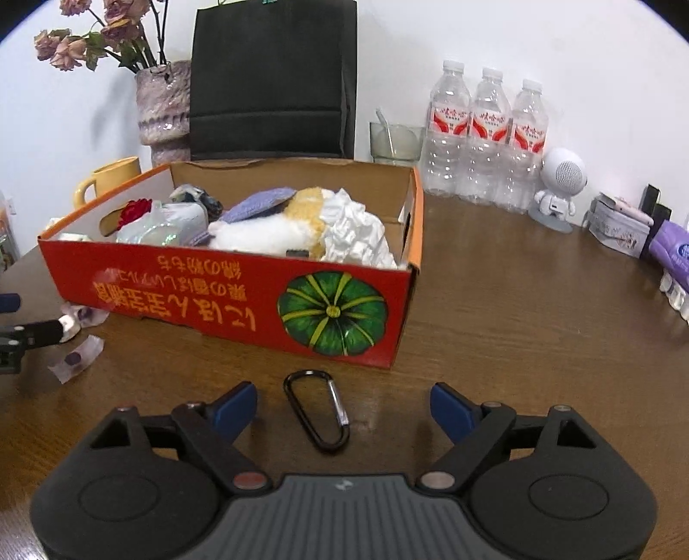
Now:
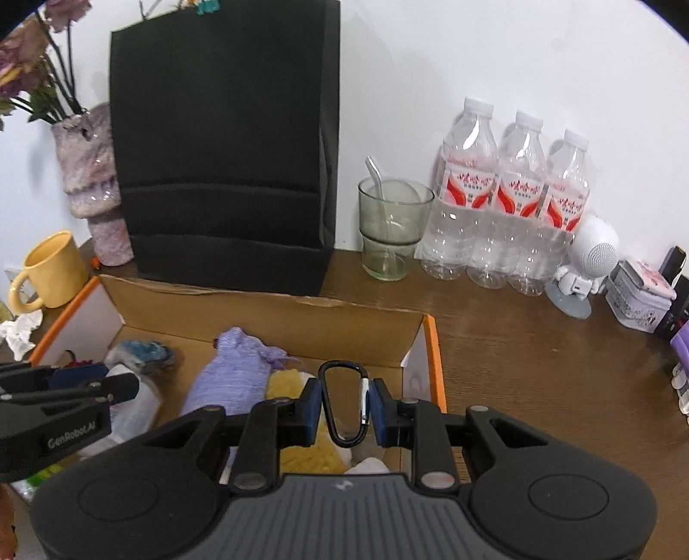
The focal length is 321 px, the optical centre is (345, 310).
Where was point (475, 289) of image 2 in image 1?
[466, 204]
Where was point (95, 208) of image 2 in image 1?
[164, 135]
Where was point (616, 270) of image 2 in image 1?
[595, 203]
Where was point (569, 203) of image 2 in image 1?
[531, 129]
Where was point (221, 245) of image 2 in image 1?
[265, 157]
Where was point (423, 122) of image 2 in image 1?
[417, 82]
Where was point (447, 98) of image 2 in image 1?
[432, 65]
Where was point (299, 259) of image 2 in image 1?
hidden
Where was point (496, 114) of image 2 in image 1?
[469, 74]
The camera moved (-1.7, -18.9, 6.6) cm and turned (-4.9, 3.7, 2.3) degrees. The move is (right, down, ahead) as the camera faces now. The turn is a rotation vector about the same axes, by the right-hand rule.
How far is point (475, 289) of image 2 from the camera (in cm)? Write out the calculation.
In image 1: (466, 204)
Lens distortion: too large to triangulate
Depth by eye ≈ 39.7 cm
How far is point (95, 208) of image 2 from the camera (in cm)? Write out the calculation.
In image 1: (164, 135)
Lens distortion: too large to triangulate
Depth by eye ≈ 31.7 cm
